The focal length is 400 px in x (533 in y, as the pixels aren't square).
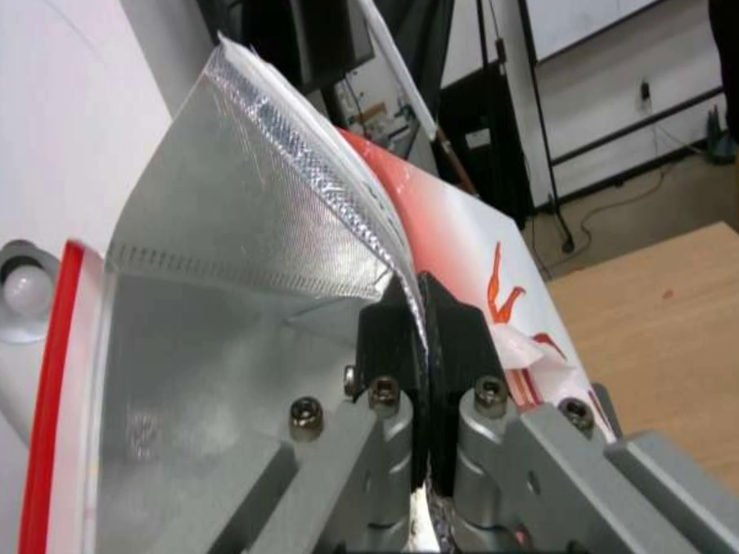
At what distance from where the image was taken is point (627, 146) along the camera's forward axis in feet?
7.915

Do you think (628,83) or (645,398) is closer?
(645,398)

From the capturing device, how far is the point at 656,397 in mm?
442

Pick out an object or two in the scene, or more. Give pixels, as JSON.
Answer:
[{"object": "food delivery bag", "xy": [510, 286]}]

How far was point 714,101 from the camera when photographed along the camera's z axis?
2.229 metres

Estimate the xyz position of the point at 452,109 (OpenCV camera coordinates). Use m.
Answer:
(0.532, -0.807, 2.533)

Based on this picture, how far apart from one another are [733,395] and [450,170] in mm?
2367

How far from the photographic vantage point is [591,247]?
7.031ft

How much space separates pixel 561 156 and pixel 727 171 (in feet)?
2.764

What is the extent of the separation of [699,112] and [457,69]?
143.7 cm

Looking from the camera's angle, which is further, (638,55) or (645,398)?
(638,55)

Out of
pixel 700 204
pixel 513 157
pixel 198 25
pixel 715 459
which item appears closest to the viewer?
pixel 715 459

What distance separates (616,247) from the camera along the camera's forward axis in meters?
2.039

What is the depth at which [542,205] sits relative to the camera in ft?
8.611

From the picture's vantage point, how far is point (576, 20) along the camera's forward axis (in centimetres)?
204.2

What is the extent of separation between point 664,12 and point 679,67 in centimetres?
26.4

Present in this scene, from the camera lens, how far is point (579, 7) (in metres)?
2.019

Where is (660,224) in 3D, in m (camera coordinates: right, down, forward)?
(1.524, -0.206, 2.018)
